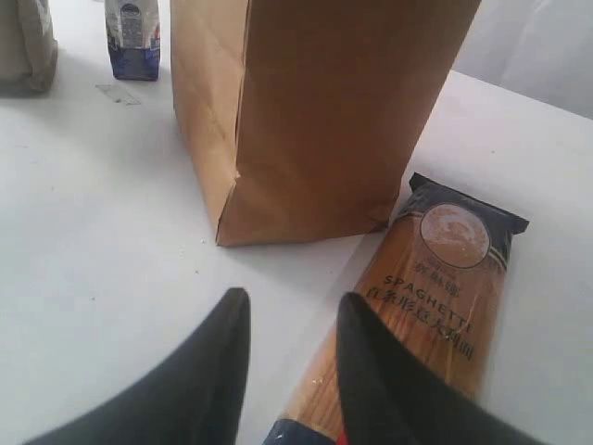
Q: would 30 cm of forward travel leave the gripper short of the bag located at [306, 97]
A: No
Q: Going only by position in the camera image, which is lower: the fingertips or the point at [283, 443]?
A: The point at [283, 443]
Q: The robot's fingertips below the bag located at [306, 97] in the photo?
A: Yes
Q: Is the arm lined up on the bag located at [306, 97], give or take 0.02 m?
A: No
